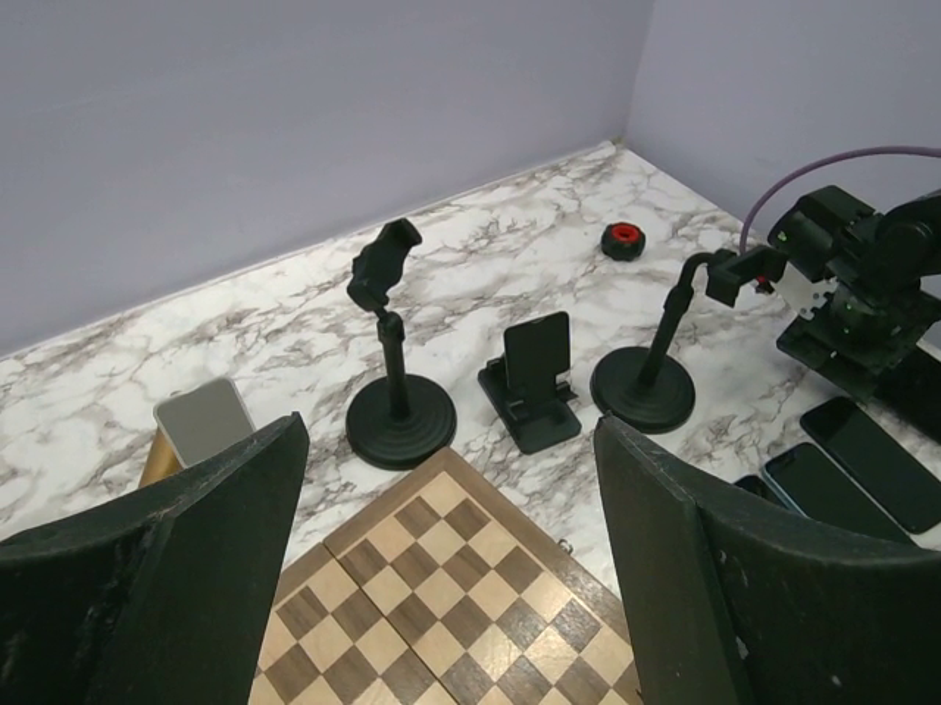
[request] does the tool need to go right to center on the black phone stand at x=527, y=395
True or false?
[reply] True
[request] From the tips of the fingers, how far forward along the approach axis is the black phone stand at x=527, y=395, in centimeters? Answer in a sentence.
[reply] The forward offset of the black phone stand at x=527, y=395 from the gripper's fingertips along the gripper's axis is 25.5 centimeters.
